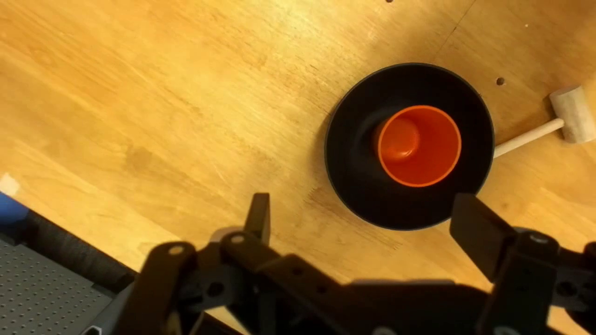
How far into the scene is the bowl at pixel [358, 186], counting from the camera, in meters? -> Estimated at 0.395 m.
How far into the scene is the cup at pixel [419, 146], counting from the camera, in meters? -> Estimated at 0.398 m.
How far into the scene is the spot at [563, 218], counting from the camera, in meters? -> Estimated at 0.425 m.
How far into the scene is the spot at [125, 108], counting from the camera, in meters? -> Estimated at 0.404 m.
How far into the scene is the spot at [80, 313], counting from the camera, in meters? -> Estimated at 1.186 m.
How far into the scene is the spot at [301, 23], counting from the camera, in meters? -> Estimated at 0.384 m.
